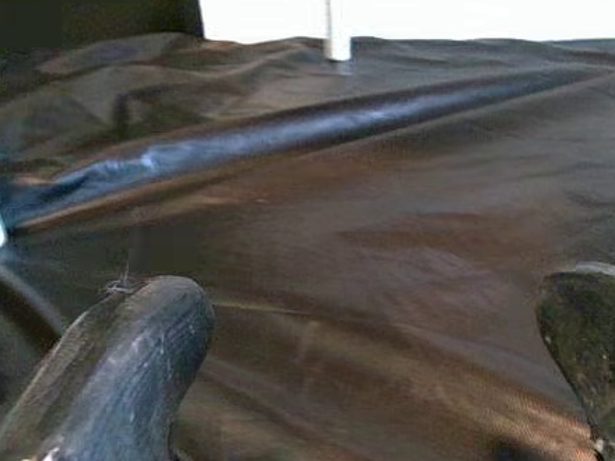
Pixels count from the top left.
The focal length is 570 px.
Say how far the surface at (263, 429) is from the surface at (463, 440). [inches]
2.6 in

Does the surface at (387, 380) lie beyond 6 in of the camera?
Yes

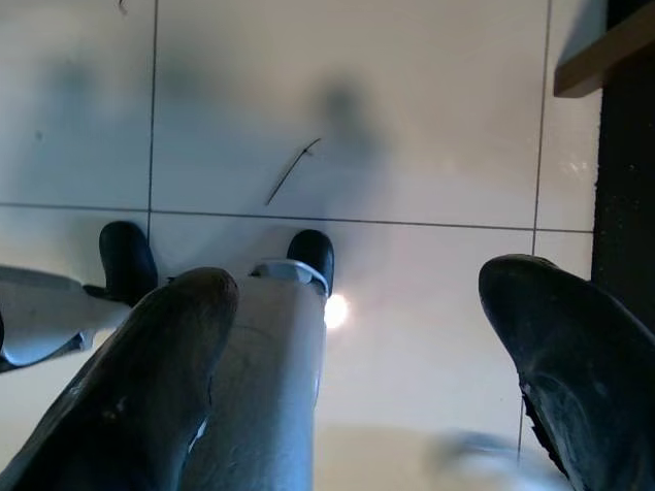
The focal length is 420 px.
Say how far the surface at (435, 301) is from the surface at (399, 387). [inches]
5.6 in

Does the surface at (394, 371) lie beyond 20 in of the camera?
Yes

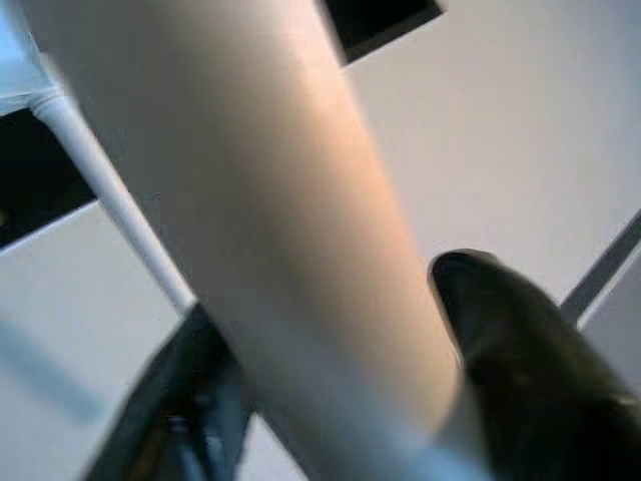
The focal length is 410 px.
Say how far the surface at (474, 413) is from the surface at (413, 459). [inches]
0.5 in

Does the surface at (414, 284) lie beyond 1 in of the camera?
Yes

